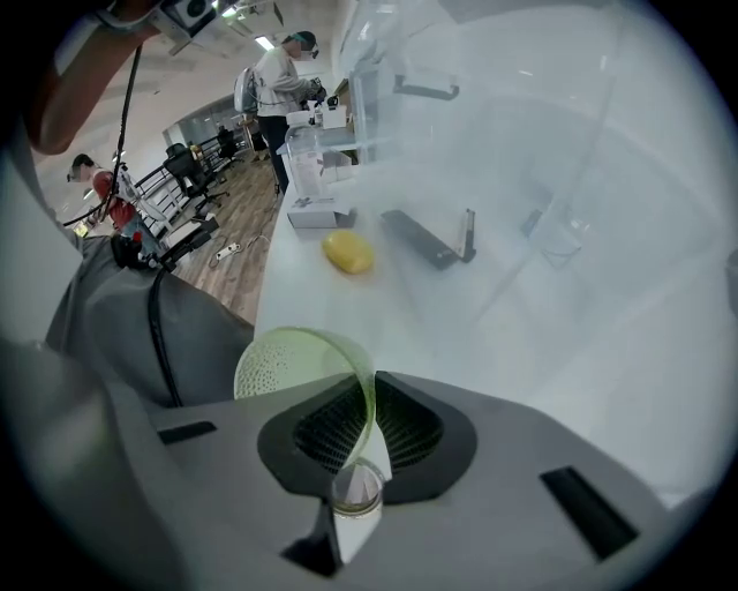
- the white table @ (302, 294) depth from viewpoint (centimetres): 22.8
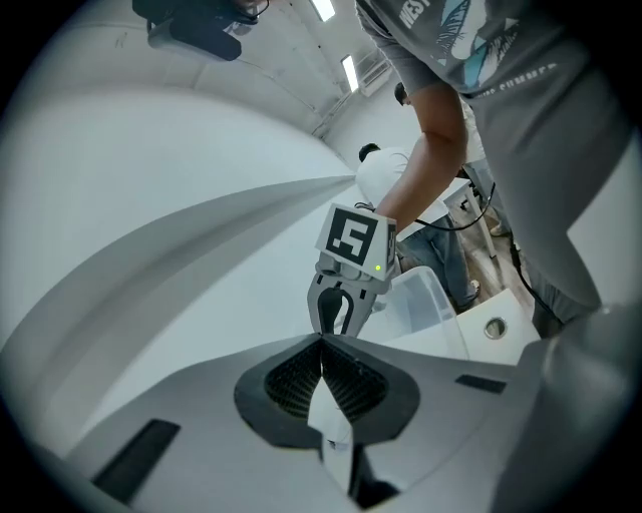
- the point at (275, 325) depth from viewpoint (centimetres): 43.5
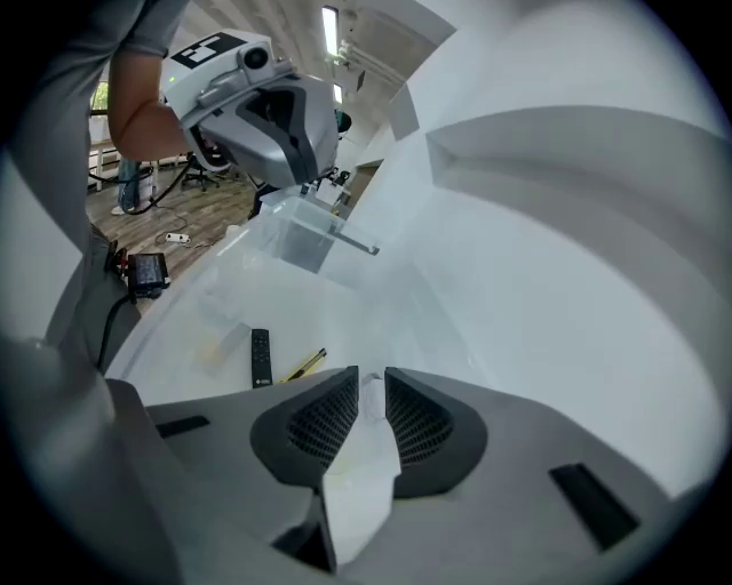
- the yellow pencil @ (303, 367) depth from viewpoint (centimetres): 38.3
